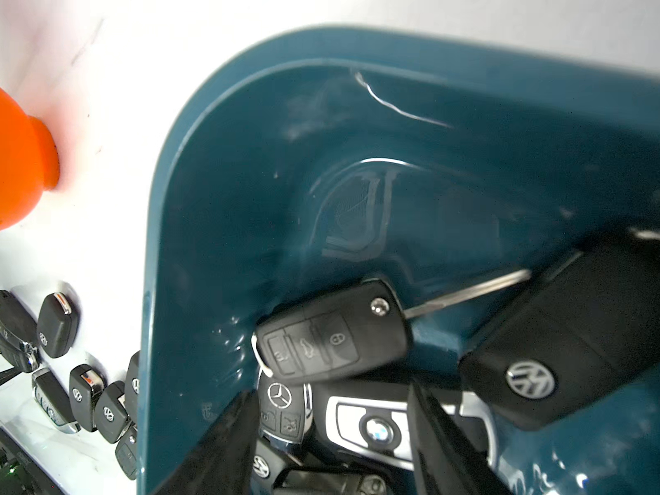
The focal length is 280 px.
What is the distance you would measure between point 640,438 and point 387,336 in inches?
3.36

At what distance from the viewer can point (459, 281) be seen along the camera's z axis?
0.106 metres

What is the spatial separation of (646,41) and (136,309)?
0.287m

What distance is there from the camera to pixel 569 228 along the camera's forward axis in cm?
8.7

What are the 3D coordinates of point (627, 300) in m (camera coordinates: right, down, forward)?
(0.080, 0.013, 0.075)

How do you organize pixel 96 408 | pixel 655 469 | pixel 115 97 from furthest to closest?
pixel 96 408
pixel 115 97
pixel 655 469

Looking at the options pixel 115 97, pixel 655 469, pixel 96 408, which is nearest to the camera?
pixel 655 469

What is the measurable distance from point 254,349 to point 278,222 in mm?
58

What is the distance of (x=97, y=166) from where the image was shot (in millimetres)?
192

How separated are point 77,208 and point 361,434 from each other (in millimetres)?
254

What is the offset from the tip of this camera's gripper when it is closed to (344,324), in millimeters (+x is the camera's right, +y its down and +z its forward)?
(5, -22, 15)

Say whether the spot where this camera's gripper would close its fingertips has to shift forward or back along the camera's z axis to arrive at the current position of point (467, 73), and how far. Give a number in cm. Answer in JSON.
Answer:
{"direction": "back", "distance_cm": 5.6}

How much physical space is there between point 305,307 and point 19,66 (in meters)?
0.283

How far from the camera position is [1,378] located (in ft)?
1.065

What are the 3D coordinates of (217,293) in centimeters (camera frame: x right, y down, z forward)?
(-4.2, 1.6, 10.4)

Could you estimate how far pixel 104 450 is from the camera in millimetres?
298

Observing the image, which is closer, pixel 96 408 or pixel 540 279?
pixel 540 279

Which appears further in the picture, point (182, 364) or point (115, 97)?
point (115, 97)

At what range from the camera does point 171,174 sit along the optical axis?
6.8 cm

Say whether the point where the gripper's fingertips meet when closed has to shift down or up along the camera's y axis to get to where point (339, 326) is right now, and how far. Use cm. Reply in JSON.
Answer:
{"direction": "up", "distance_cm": 2.1}

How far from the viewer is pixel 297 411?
0.138 meters

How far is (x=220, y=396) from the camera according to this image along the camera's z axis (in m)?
0.135

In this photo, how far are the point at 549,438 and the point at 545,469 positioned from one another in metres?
0.014

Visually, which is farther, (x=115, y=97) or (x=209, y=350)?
(x=115, y=97)

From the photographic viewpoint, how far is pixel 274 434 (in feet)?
0.480

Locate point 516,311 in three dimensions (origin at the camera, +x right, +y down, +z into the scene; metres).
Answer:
(0.059, 0.019, 0.088)

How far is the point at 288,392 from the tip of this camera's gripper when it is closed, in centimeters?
4.9
